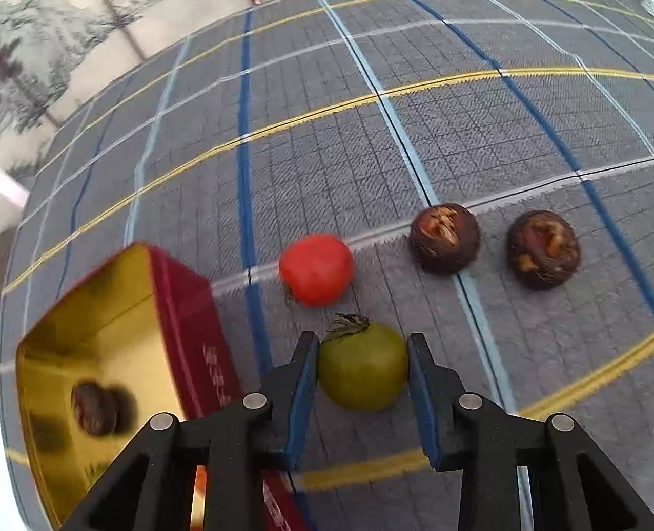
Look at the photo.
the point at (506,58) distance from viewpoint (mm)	196
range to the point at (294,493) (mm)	121
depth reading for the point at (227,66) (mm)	276
